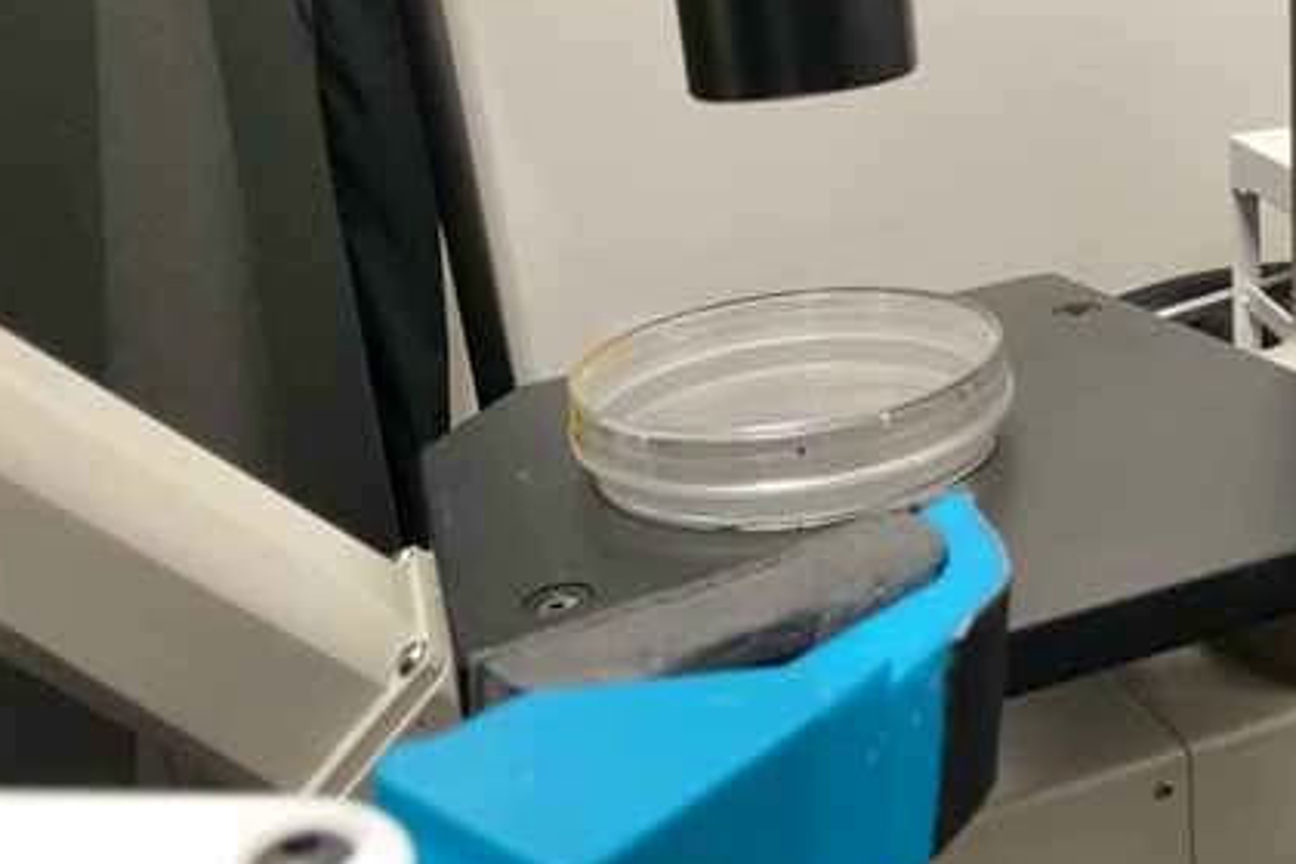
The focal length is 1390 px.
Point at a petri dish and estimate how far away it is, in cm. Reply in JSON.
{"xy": [803, 439], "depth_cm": 26.8}
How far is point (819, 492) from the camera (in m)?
0.269
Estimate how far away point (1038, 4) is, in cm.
107.1
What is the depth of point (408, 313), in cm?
115.1
